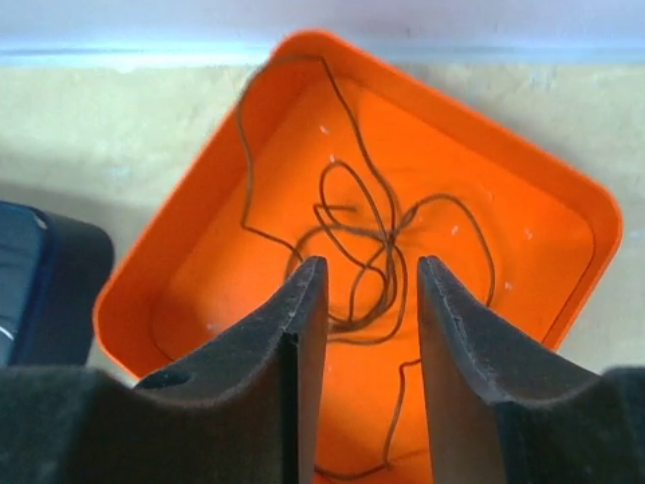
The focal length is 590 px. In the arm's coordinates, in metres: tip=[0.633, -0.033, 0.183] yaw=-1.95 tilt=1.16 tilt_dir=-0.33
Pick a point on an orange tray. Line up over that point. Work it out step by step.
Orange tray: at (197, 274)
Spot straight below the gripper: (410, 316)
Gap right in the picture ≈ -0.116 m
Gap up in the picture ≈ 0.024 m
Picture right, in the arm's axes = (cos(yaw), sin(yaw)) = (cos(-1.95), sin(-1.95)) = (-0.370, -0.929)
Picture up, in the arm's axes = (-sin(yaw), cos(yaw)) = (0.929, -0.370)
Move = gap right × picture right + gap up × picture up = -0.116 × (-0.370, -0.929) + 0.024 × (0.929, -0.370) = (0.065, 0.099) m
Target = tip + move = (0.633, -0.033) + (0.065, 0.099) = (0.698, 0.066) m
Length of the move = √(0.065² + 0.099²) = 0.118 m
Lined up to begin with (within 0.02 m)? 0.118 ≥ 0.02, so no
